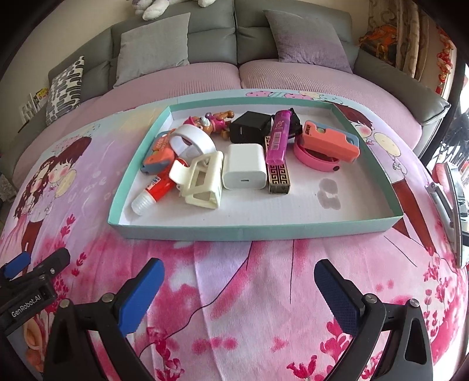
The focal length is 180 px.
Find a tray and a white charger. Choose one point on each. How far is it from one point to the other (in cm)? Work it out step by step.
Tray: pixel (370, 207), depth ~ 16.2 cm
White charger: pixel (245, 171), depth ~ 16.2 cm
Gap across the image ~ 14.5 cm
Depth gap = 16.2 - 16.2 = 0.0 cm
Straight-line distance = sqrt(gap across the image**2 + depth gap**2) = sqrt(14.5**2 + 0.0**2) = 14.5 cm
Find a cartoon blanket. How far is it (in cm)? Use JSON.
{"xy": [235, 310], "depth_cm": 12.2}
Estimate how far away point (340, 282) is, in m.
0.077
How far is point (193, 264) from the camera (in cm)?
14.5
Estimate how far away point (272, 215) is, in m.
0.165
